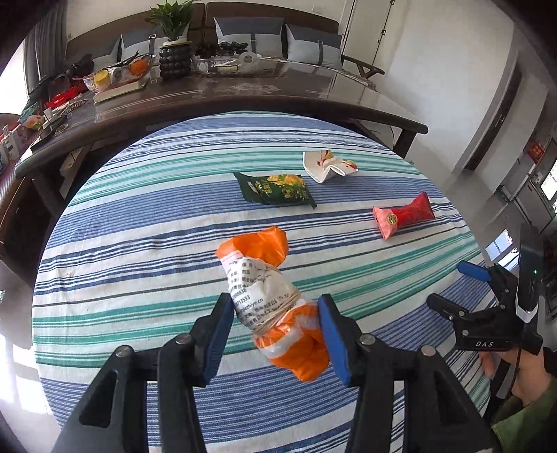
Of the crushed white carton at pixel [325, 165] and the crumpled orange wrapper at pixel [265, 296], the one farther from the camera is the crushed white carton.
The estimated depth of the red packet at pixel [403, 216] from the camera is 218mm.
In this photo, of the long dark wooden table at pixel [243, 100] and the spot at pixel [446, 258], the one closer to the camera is the spot at pixel [446, 258].
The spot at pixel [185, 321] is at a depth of 145mm.
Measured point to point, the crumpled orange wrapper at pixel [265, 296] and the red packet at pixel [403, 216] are 200mm apart.
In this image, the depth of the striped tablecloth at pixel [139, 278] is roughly 156mm.
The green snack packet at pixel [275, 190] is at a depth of 219mm.
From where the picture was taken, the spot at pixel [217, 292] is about 164mm away.
